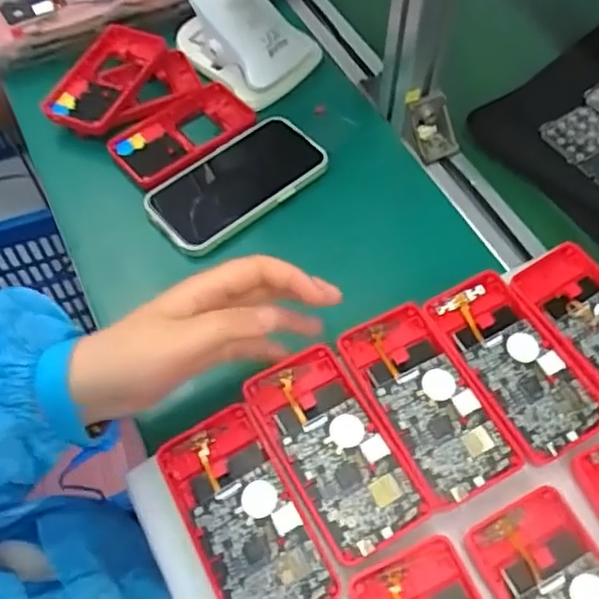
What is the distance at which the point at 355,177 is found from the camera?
568 millimetres

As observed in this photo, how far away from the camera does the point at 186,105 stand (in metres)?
0.586

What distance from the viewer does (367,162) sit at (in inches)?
22.37

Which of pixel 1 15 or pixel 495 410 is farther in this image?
pixel 1 15

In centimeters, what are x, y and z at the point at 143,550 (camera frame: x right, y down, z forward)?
(-12.1, 19.5, 50.2)

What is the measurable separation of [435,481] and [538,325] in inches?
5.08

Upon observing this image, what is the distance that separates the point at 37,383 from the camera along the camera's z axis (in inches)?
14.12

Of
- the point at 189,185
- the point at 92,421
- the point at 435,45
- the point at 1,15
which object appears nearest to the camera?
the point at 92,421

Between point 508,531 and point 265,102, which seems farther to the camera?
point 265,102

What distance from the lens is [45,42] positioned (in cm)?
59.7

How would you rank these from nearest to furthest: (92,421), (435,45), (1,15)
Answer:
(92,421) < (435,45) < (1,15)

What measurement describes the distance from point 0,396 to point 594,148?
1.591ft

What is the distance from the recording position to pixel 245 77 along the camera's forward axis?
1.913 feet

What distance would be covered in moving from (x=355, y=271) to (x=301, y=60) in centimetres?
21.1

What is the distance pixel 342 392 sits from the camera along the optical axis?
399 millimetres

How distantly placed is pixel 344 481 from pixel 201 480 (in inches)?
3.36

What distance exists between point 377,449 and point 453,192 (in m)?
0.264

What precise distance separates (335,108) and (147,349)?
346 millimetres

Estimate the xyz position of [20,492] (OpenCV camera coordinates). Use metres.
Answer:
(-0.169, 0.116, 0.390)

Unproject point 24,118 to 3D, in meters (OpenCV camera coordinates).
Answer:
(-0.242, -0.159, 0.566)

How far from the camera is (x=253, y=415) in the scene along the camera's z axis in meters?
0.388

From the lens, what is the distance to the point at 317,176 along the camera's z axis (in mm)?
559

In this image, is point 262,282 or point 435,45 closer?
point 262,282
